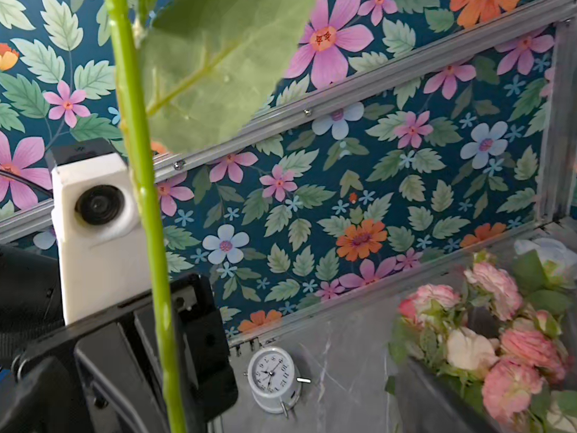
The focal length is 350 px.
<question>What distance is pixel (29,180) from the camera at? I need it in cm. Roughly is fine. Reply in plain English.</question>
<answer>48 cm from the camera.</answer>
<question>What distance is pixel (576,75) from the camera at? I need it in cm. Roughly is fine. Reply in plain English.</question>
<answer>64 cm from the camera.</answer>
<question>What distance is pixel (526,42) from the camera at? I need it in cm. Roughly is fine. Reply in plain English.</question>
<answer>62 cm from the camera.</answer>
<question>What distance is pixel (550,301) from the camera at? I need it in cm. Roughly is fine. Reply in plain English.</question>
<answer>63 cm from the camera.</answer>
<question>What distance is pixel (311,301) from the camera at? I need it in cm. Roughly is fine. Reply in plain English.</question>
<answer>80 cm from the camera.</answer>
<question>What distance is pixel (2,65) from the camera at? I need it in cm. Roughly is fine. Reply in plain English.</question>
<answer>39 cm from the camera.</answer>
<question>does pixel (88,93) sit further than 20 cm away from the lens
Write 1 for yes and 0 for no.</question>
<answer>1</answer>
